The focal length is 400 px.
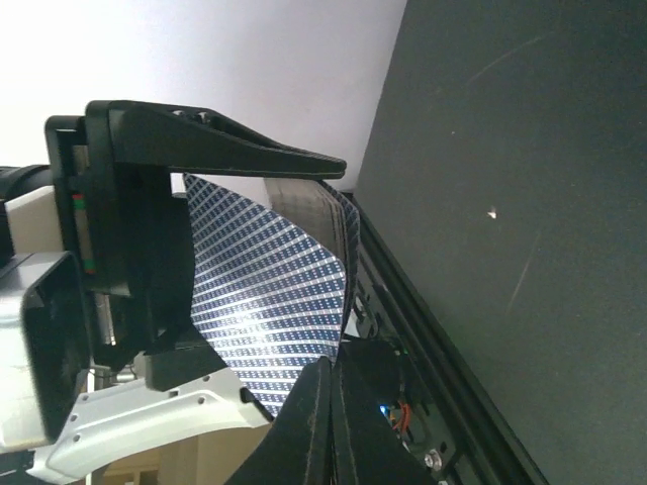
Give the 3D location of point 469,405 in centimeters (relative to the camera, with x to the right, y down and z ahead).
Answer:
(11.8, 12.7, 30.9)

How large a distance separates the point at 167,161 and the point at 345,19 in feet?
1.44

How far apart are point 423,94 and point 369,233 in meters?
0.17

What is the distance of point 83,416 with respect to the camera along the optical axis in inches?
13.15

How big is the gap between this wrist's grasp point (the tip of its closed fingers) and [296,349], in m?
0.02

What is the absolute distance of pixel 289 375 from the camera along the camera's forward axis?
118mm

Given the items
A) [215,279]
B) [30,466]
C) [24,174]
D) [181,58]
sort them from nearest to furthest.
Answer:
1. [215,279]
2. [24,174]
3. [30,466]
4. [181,58]

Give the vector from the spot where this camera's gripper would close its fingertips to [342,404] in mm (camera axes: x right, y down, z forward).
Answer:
(1, -4, -25)

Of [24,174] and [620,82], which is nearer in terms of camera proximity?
[24,174]

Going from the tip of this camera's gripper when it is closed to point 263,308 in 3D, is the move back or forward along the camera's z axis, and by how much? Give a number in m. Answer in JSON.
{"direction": "forward", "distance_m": 0.029}

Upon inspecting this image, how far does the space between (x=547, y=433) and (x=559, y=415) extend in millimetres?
16

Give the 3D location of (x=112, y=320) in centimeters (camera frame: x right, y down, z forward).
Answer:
(-8.1, 3.0, 15.3)

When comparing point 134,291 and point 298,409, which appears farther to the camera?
point 134,291

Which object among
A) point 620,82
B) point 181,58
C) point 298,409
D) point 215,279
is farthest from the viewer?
point 181,58

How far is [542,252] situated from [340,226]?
0.617ft

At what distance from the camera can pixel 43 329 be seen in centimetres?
10.0

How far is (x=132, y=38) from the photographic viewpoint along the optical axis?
0.45 meters

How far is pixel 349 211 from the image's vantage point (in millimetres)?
121

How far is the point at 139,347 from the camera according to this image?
6.24 inches

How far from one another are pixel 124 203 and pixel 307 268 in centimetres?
7.3

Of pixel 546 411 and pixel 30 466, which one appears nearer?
pixel 546 411

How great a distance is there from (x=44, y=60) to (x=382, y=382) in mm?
501

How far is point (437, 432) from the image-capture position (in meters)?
0.33

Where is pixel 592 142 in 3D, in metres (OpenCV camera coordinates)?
(0.152, -0.056, 0.218)

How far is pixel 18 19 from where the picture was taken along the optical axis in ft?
1.36

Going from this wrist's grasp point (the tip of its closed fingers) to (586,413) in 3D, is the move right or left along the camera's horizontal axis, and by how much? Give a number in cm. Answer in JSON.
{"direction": "right", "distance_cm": 14.4}

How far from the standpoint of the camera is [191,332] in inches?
6.37
